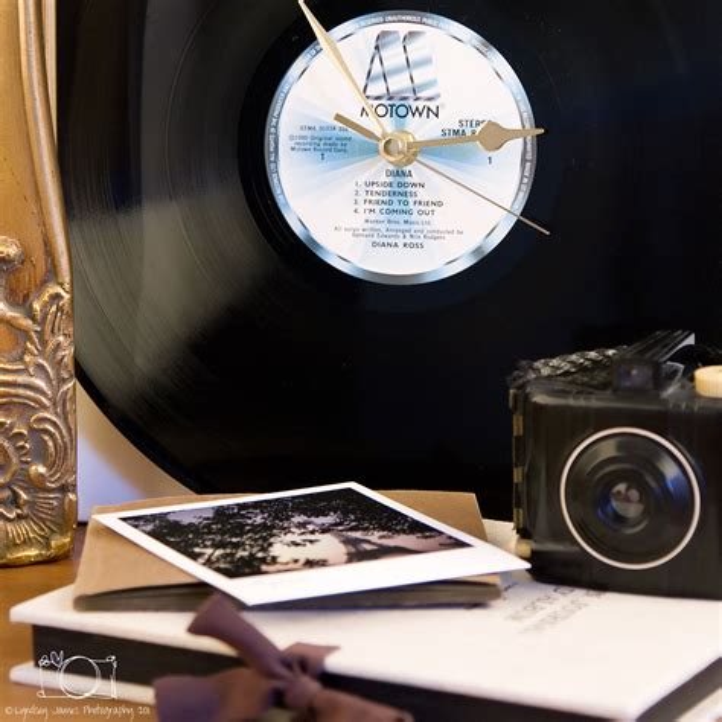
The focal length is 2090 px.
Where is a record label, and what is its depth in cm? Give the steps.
Pixel: (413, 189)
Edges: (358, 274), (444, 19)
Size in pixels = sqrt((444 - 358)^2 + (274 - 19)^2) = 269 px
True size: about 9.8 cm
Distance = focal length * true size / size in pixels = 2090 * 9.8 / 269 = 76.1 cm
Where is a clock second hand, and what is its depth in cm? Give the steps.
Pixel: (437, 172)
Edges: (334, 116), (550, 235)
Size in pixels = sqrt((550 - 334)^2 + (235 - 116)^2) = 247 px
True size: about 9.1 cm
Distance = focal length * true size / size in pixels = 2090 * 9.1 / 247 = 77.0 cm
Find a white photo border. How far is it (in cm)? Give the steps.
Pixel: (337, 573)
Edges: (96, 518), (526, 564)
Size in pixels = sqrt((526 - 96)^2 + (564 - 518)^2) = 432 px
True size: about 13.0 cm
Distance = focal length * true size / size in pixels = 2090 * 13.0 / 432 = 62.9 cm
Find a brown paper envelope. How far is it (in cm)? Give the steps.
Pixel: (153, 570)
Edges: (79, 564), (476, 506)
Size in pixels = sqrt((476 - 79)^2 + (564 - 506)^2) = 401 px
True size: about 12.4 cm
Distance = focal length * true size / size in pixels = 2090 * 12.4 / 401 = 64.6 cm
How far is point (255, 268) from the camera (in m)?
0.769
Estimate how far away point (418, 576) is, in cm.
62.5
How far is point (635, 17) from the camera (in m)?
0.713
